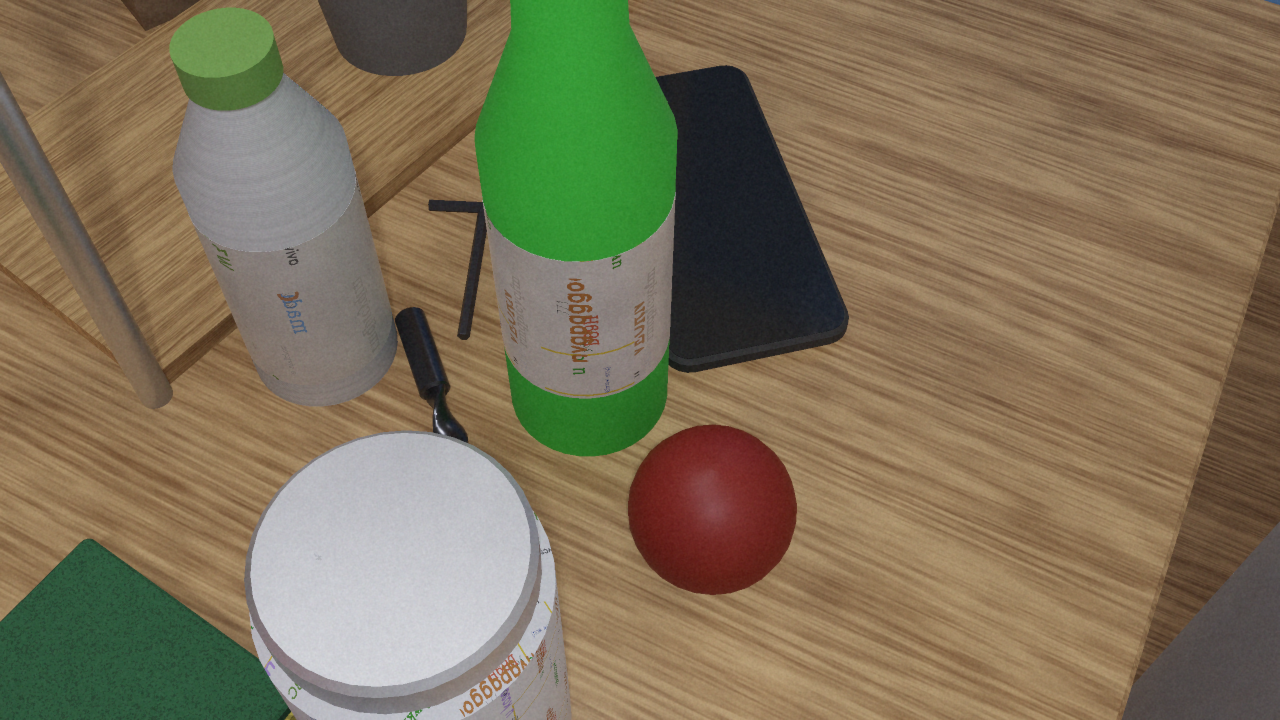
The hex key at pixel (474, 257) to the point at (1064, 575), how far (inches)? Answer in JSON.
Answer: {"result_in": 10.1}
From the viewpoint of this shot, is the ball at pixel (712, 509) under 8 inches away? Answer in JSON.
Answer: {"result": false}
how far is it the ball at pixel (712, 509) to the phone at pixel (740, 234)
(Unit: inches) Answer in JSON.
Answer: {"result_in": 6.2}
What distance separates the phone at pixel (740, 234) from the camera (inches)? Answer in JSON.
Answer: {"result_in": 20.7}
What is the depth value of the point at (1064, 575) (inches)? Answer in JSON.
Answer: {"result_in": 17.7}
